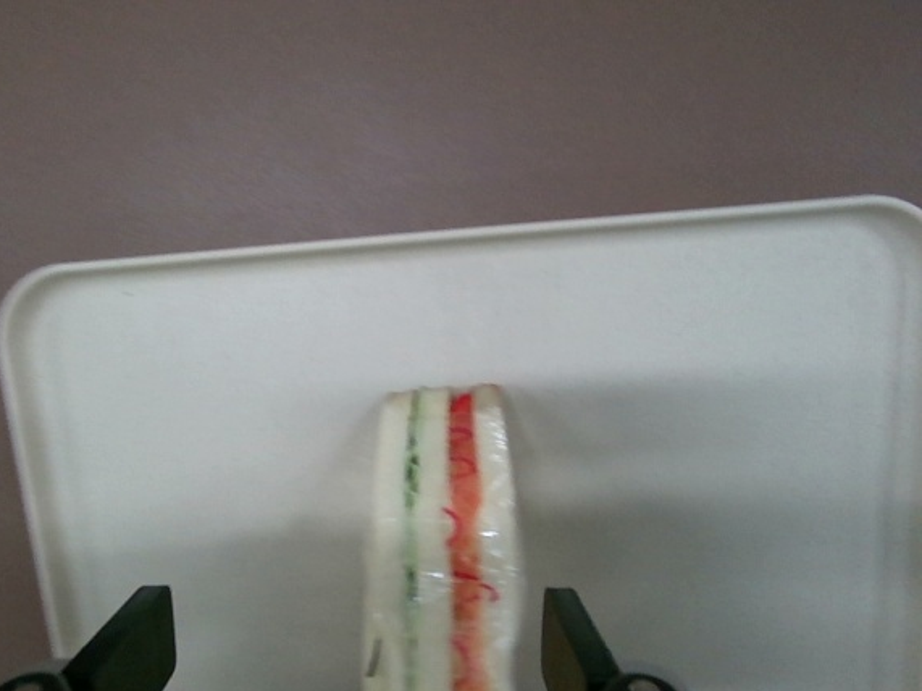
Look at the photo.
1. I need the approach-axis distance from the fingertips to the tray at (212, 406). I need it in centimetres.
11.1 centimetres
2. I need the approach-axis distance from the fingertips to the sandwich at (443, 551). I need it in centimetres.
2.7 centimetres
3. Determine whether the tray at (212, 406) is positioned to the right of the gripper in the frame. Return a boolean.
false
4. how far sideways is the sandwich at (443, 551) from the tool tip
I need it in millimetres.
22 millimetres right
